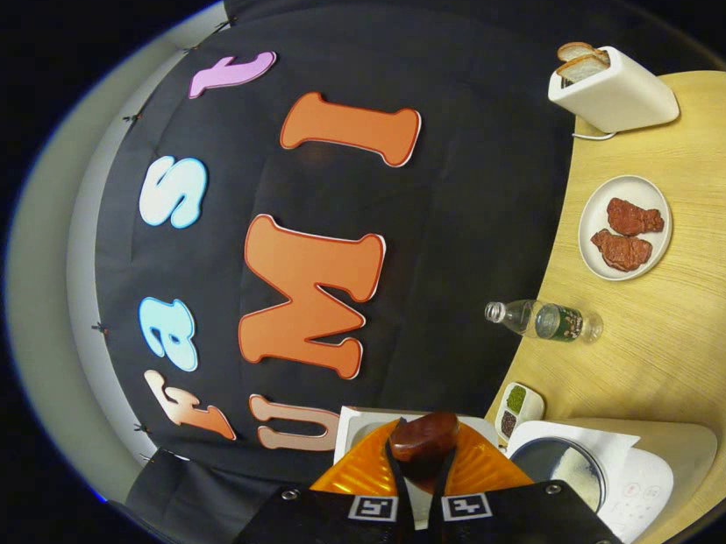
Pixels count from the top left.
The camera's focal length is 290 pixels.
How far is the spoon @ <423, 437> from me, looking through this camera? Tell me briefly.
9.4 centimeters from the camera.
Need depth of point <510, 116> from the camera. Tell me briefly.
I'd estimate 47.9 centimeters.
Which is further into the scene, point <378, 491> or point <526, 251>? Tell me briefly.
That would be point <526, 251>.
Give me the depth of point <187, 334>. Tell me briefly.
Approximately 59.9 centimeters.
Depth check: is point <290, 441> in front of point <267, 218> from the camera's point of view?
Nope
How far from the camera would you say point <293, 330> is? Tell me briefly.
It's 59.3 centimeters away.
